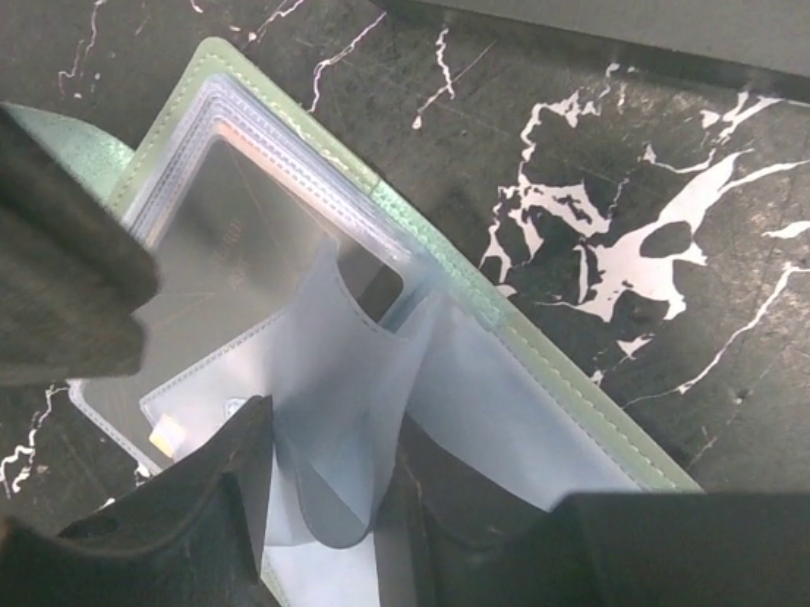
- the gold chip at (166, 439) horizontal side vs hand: left
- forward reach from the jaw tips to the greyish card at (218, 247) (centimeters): 2.8
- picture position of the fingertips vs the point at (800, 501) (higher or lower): higher
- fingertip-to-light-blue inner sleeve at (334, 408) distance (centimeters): 1.9
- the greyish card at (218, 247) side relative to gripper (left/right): left
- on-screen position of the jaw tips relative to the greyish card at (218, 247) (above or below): below
